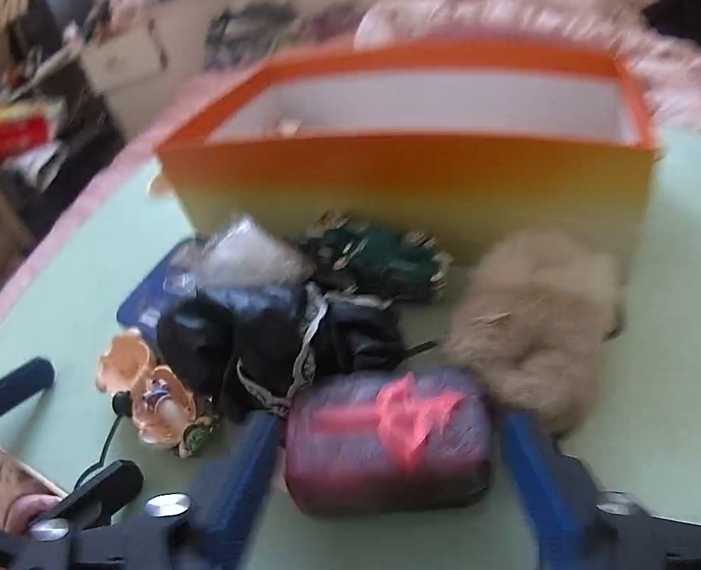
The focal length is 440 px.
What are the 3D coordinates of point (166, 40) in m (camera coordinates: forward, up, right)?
(1.202, 0.816, -0.637)

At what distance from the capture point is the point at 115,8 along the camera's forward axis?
1097mm

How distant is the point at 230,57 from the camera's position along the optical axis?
120.0 centimetres

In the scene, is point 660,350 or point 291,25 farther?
point 291,25

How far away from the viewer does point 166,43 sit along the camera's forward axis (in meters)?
1.210

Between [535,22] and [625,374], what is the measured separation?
83.7cm

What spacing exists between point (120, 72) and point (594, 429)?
1.659 metres

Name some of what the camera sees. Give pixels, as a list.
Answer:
- tan fur ball [534,320]

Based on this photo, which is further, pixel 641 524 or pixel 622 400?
pixel 622 400

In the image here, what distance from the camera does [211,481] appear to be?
0.085 meters

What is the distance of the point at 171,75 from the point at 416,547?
1.557 metres

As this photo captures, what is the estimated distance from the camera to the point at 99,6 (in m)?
1.084

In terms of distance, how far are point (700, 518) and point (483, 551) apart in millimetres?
98

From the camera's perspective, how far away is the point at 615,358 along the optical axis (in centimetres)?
18.4

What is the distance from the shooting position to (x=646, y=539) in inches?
2.14

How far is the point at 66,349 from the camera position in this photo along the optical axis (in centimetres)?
28.4

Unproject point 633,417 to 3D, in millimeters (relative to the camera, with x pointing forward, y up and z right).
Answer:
(161, -60, 127)

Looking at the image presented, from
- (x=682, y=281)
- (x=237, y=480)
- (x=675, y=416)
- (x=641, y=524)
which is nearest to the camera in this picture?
(x=641, y=524)
